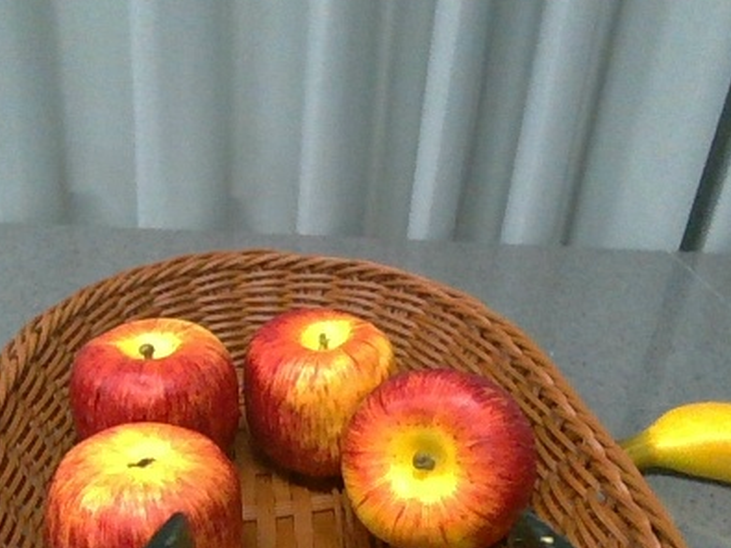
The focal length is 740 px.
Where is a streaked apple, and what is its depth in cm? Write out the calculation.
Pixel: (439, 445)
Edge pixels: (343, 461), (535, 461)
Apparent span = 535 - 343 = 192 px
Actual span: about 6.8 cm
Depth = focal length * actual span / apparent span = 740 * 6.8 / 192 = 26.2 cm
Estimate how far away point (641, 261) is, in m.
0.629
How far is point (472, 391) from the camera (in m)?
0.259
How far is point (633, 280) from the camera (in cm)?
59.1
